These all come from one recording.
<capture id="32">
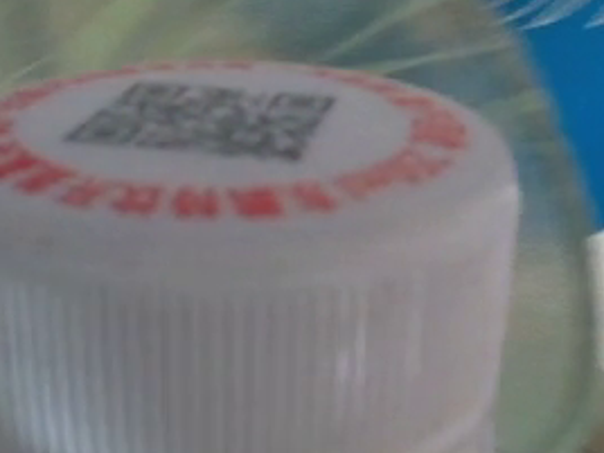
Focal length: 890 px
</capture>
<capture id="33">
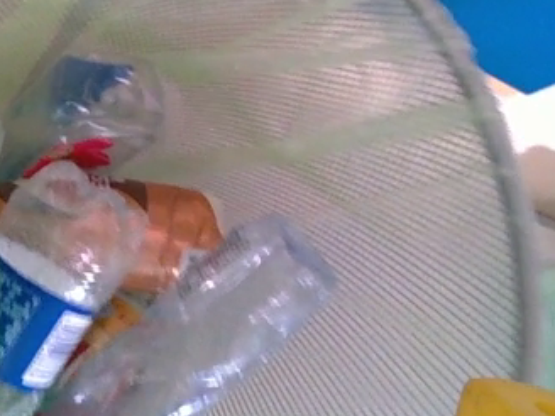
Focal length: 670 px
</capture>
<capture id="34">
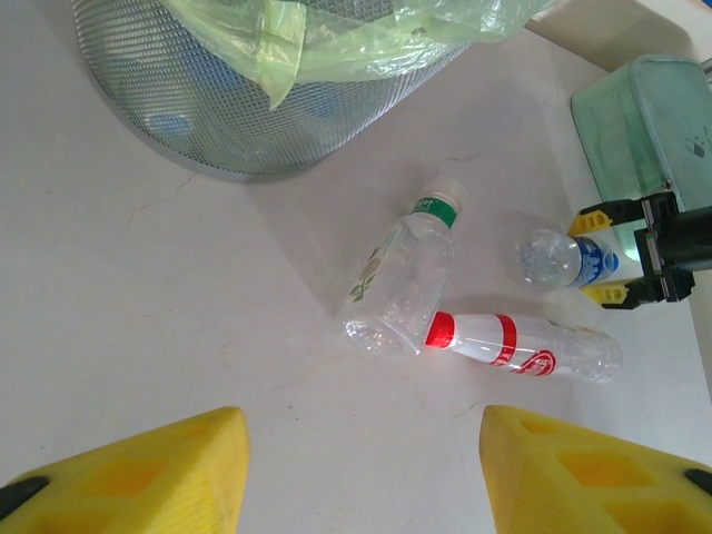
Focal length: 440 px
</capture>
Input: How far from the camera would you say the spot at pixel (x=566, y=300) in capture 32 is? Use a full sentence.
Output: Seen from the camera, the spot at pixel (x=566, y=300) in capture 32 lies at a depth of 14.3 inches.
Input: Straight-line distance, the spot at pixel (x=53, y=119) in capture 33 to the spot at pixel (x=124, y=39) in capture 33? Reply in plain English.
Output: Straight-line distance, the spot at pixel (x=53, y=119) in capture 33 to the spot at pixel (x=124, y=39) in capture 33: 2.1 inches.
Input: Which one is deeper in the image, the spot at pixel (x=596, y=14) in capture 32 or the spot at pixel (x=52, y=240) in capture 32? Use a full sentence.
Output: Given the spot at pixel (x=52, y=240) in capture 32 and the spot at pixel (x=596, y=14) in capture 32, the farther one from the lens is the spot at pixel (x=596, y=14) in capture 32.
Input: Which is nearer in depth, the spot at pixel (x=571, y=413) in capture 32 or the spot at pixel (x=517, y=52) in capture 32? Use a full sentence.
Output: The nearer to the camera, of the spot at pixel (x=571, y=413) in capture 32 and the spot at pixel (x=517, y=52) in capture 32, is the spot at pixel (x=571, y=413) in capture 32.
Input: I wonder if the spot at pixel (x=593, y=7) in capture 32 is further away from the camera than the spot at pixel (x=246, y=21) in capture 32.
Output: Yes
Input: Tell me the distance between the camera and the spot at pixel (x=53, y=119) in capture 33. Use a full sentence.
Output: The distance from the camera to the spot at pixel (x=53, y=119) in capture 33 is 12.1 inches.
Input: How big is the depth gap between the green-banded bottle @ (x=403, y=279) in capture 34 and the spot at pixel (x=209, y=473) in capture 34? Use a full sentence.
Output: The additional distance from the camera to the green-banded bottle @ (x=403, y=279) in capture 34, beyond the spot at pixel (x=209, y=473) in capture 34, is 10.1 inches.
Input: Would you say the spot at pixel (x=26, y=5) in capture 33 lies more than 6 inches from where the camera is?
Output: Yes
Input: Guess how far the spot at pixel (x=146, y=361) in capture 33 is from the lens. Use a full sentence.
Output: From the lens, the spot at pixel (x=146, y=361) in capture 33 is about 12.1 inches away.
